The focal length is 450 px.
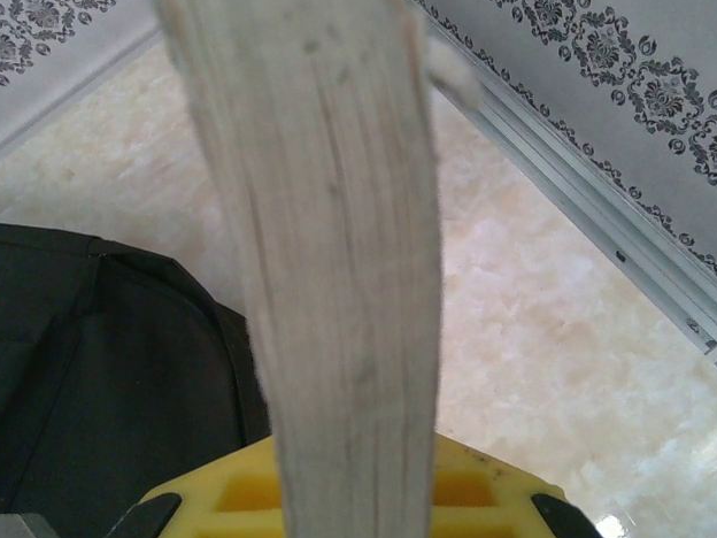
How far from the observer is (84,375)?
0.317 meters

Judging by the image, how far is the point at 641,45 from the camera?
31.5 cm

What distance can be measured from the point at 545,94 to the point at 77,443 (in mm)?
490

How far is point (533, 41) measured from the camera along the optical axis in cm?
40.8

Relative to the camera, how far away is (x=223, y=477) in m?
0.068

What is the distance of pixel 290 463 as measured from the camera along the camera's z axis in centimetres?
4.5

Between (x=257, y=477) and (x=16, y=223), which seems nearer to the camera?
(x=257, y=477)

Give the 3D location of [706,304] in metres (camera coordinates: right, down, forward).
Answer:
(0.285, 0.029, 0.369)

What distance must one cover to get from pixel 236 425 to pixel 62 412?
0.127 metres

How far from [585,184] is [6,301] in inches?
19.54

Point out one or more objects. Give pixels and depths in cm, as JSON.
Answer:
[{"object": "bag", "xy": [90, 361], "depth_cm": 32.1}]

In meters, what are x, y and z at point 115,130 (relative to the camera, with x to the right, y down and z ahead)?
(-0.279, -0.159, 0.515)

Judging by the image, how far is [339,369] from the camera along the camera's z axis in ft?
0.151

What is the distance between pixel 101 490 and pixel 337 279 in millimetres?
320

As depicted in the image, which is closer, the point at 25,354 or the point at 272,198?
the point at 272,198

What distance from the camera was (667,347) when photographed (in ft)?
1.140

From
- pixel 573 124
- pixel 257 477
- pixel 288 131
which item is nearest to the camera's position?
pixel 288 131

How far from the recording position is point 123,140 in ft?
1.670
